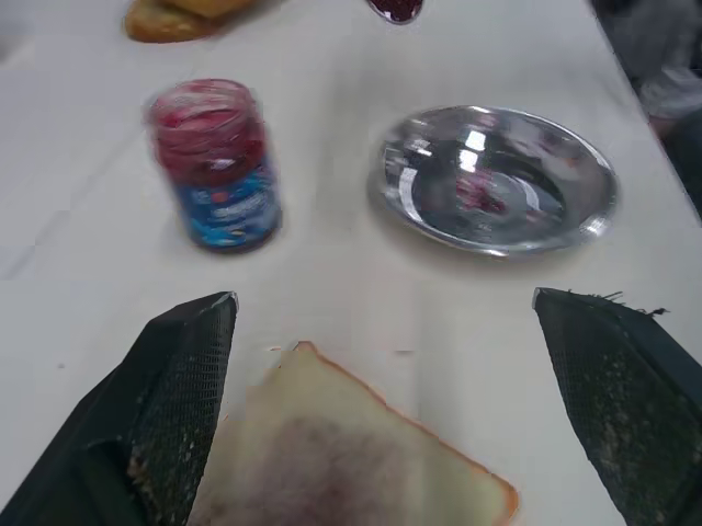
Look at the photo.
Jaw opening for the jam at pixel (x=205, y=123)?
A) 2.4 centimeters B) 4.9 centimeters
B) 4.9 centimeters
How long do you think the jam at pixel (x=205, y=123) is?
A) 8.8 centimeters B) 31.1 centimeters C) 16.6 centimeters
A) 8.8 centimeters
